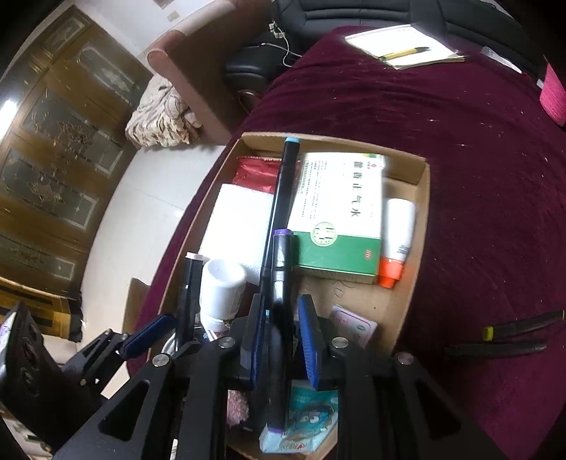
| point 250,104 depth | 110.0 centimeters |
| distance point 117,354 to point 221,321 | 10.3 centimeters |
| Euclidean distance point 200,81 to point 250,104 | 34.8 centimeters |
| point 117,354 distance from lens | 12.8 centimeters |
